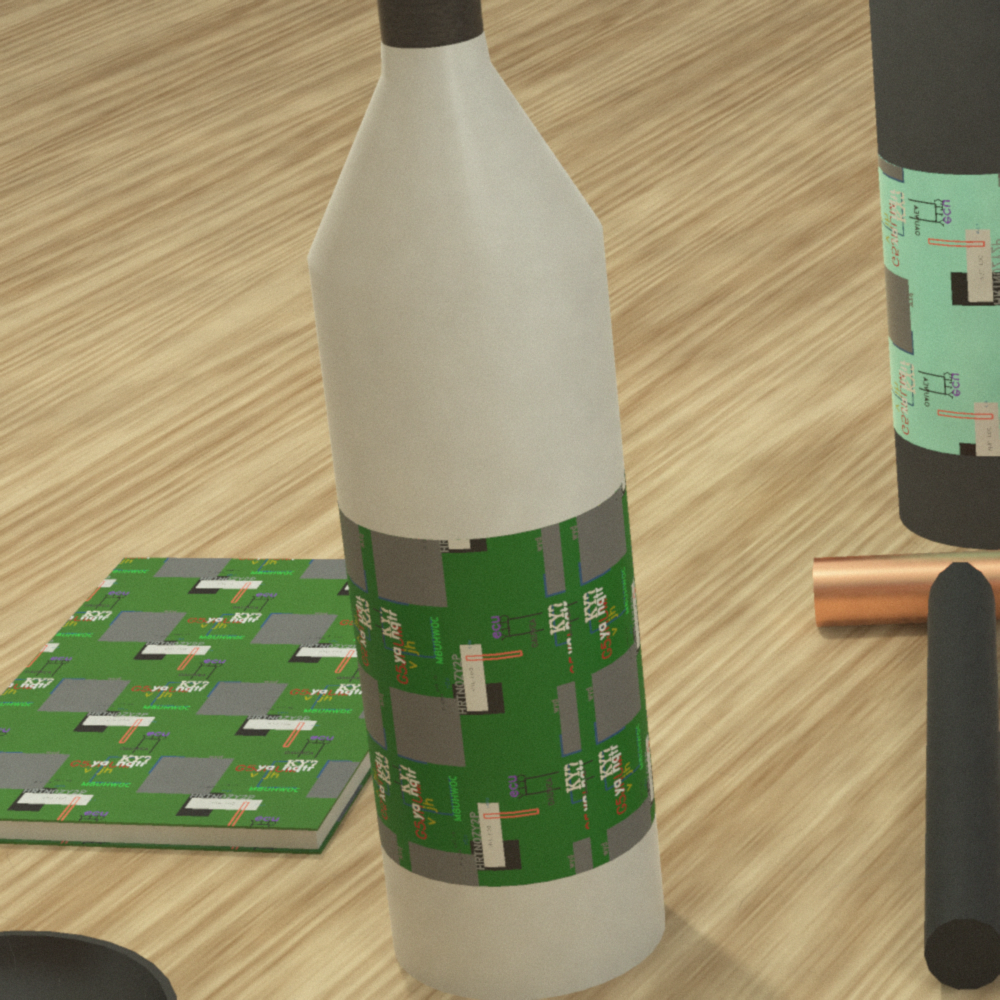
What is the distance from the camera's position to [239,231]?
1848mm

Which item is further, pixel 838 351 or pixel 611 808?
pixel 838 351

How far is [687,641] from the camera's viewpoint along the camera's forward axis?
127.4 cm

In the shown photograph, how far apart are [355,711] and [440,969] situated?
0.195 meters

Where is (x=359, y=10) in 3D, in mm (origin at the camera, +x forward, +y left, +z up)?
(2326, 98, 341)

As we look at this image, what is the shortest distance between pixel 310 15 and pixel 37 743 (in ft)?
3.888

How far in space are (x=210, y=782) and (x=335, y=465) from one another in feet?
0.693

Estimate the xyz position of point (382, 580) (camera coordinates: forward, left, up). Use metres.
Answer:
(0.996, 0.035, -0.024)

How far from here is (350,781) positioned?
1.174 m

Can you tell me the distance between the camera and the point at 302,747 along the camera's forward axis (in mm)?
1196

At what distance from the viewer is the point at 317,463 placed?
1494 millimetres

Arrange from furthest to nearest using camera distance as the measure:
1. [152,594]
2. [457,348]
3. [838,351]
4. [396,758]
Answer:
[838,351] → [152,594] → [396,758] → [457,348]

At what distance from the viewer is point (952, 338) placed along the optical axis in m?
1.300

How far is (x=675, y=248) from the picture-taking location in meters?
1.740

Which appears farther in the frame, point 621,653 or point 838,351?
point 838,351

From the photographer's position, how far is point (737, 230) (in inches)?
69.23

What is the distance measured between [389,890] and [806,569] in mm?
328
